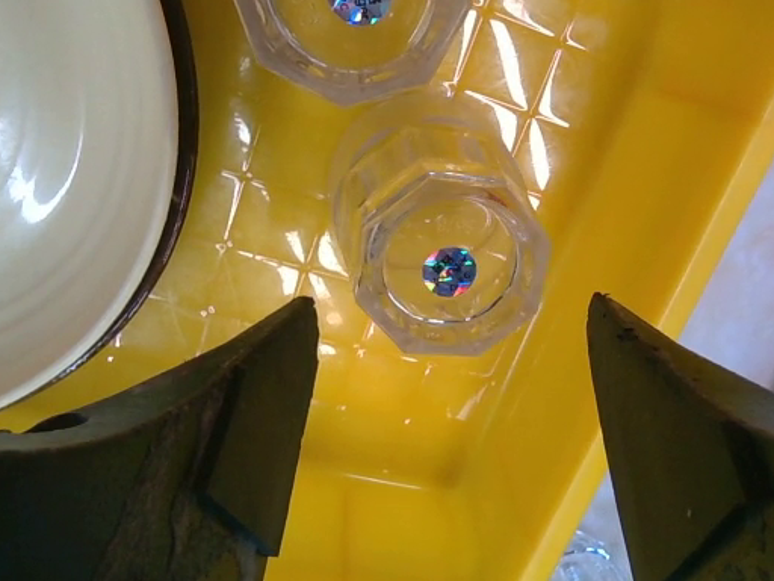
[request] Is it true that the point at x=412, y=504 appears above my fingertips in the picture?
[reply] No.
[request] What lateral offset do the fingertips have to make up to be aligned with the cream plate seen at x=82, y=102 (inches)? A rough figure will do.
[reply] I'd say 4 in left.
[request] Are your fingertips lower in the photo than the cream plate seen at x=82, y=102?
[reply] Yes.
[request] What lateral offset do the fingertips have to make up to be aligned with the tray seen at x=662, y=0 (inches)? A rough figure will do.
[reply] I'd say 3 in right.
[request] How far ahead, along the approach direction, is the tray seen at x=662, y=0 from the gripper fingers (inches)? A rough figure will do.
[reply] 4 in ahead.
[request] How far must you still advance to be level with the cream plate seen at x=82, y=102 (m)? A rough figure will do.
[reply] Close to 0.05 m.
